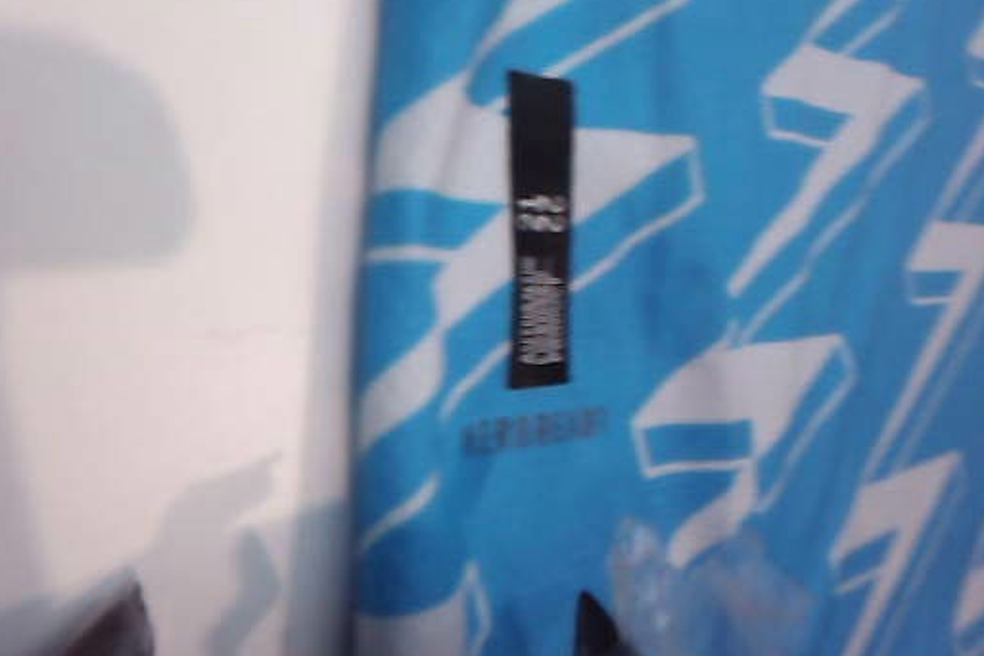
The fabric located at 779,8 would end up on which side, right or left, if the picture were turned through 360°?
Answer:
right
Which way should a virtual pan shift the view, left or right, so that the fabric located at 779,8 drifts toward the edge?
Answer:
left
